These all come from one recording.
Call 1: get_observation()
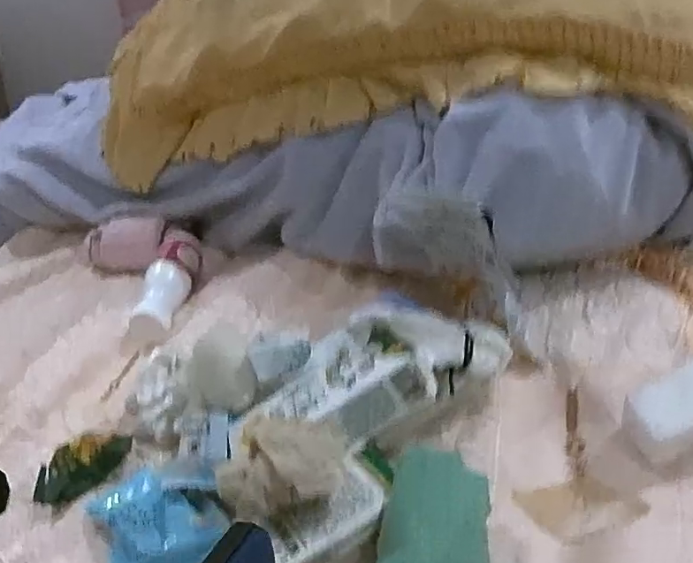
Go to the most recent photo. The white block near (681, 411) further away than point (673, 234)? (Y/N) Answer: N.
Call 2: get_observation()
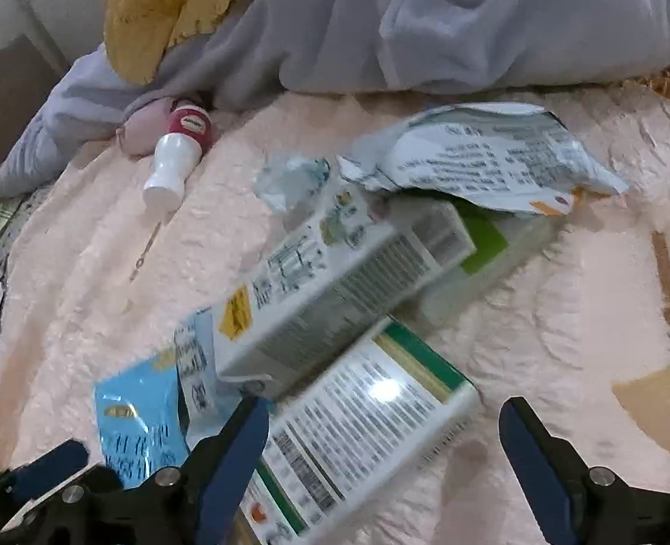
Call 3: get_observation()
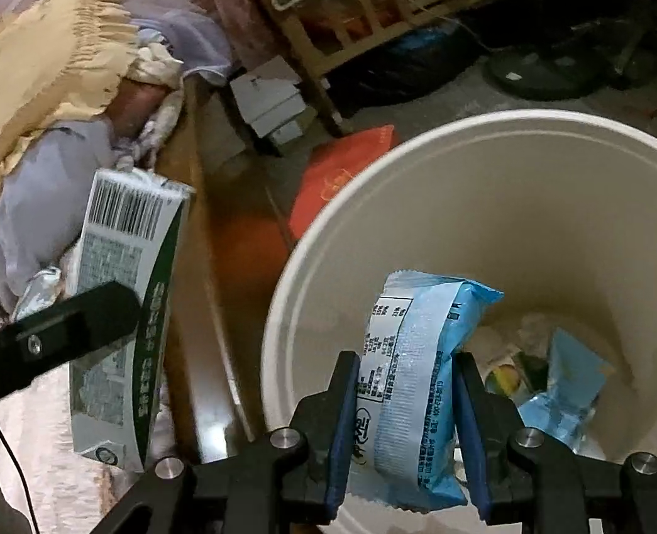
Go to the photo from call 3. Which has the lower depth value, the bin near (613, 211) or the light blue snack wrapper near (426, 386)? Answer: light blue snack wrapper
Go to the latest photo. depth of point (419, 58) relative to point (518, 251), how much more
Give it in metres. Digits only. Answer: 0.638
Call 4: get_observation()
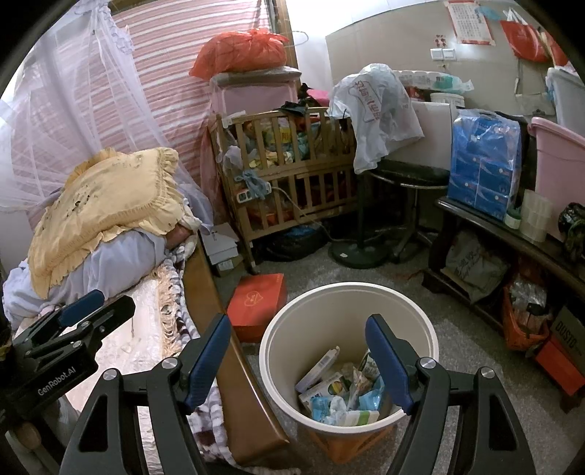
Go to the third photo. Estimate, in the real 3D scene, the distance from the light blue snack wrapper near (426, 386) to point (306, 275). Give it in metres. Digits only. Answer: 0.146
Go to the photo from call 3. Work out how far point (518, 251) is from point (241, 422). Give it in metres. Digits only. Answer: 0.239
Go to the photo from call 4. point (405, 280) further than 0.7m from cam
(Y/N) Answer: Y.
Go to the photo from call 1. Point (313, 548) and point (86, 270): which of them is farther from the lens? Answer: point (86, 270)
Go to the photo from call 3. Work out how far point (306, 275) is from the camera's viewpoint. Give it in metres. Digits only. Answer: 0.233
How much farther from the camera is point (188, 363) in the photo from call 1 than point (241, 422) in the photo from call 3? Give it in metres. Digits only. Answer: 0.190
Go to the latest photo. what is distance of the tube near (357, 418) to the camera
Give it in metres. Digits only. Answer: 0.315
